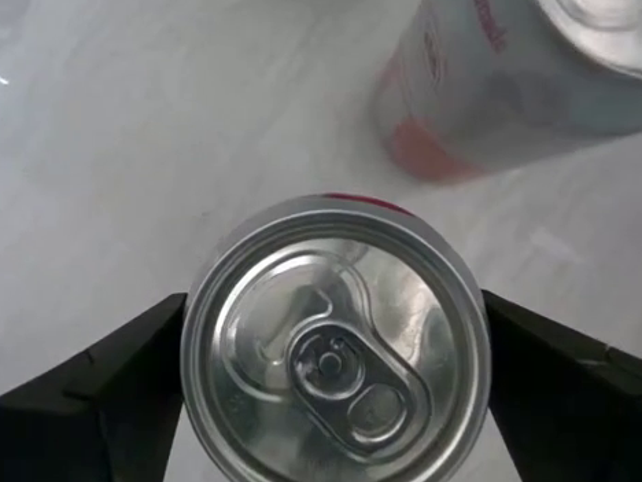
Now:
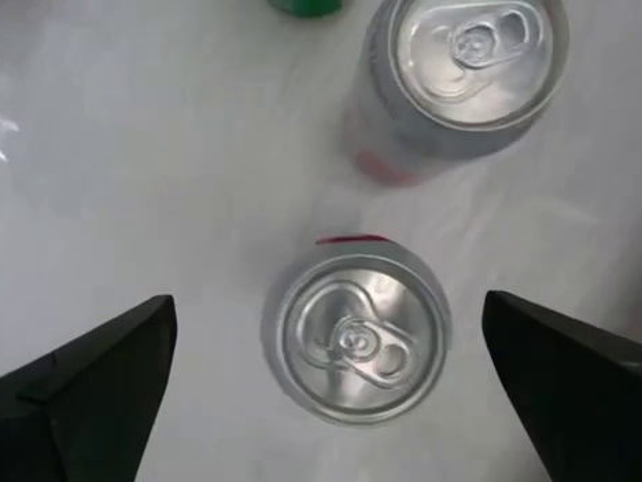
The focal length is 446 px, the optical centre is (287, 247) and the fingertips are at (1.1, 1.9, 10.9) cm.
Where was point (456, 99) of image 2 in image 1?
[610, 23]
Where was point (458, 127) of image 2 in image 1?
[609, 69]
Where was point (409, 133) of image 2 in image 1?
[516, 77]
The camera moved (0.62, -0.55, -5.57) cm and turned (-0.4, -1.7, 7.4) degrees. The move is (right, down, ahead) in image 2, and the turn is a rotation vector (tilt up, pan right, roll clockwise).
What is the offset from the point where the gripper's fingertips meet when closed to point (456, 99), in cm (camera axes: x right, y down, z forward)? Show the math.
Match in image 1: (610, 23)
Lens distortion: small
Corrected for the turn = (610, 23) rotated by (0.4, 1.7, -7.4) degrees = (599, -27)
Disparity in x = 599 - 456 = 143 px
Pixels from centre = 599 - 287 = 312 px
Depth = (focal length * move right - pixels from centre * move ahead) / disparity = (446 * 0.62 - 312 * (-5.57)) / 143 = (276.52 - (-1737.84)) / 143 = 2014.36 / 143 = 14.1 cm
Right of the camera = (x - centre x) * depth / focal length = (456 - 287) * 14.1 / 446 = 5.3 cm
Down from the camera = (y - centre y) * depth / focal length = (99 - 247) * 14.1 / 446 = -4.7 cm
From the fingertips = (right, down, depth) - fingertips = (5.3, -4.7, 14.1) - (1.1, 1.9, 10.9) = (4.2, -6.6, 3.2) cm
Would the fingertips close on that exact spot? no
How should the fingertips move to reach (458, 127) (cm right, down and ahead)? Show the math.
Match in image 1: (609, 69)
Lens distortion: small
Corrected for the turn = (609, 69) rotated by (0.4, 1.7, -7.4) degrees = (604, 20)
Disparity in x = 604 - 458 = 146 px
Pixels from centre = 604 - 287 = 317 px
Depth = (focal length * move right - pixels from centre * move ahead) / disparity = (446 * 0.62 - 317 * (-5.57)) / 146 = (276.52 - (-1765.69)) / 146 = 2042.21 / 146 = 14.0 cm
Right of the camera = (x - centre x) * depth / focal length = (458 - 287) * 14.0 / 446 = 5.4 cm
Down from the camera = (y - centre y) * depth / focal length = (127 - 247) * 14.0 / 446 = -3.8 cm
From the fingertips = (right, down, depth) - fingertips = (5.4, -3.8, 14.0) - (1.1, 1.9, 10.9) = (4.3, -5.7, 3.1) cm
Would the fingertips close on that exact spot? no
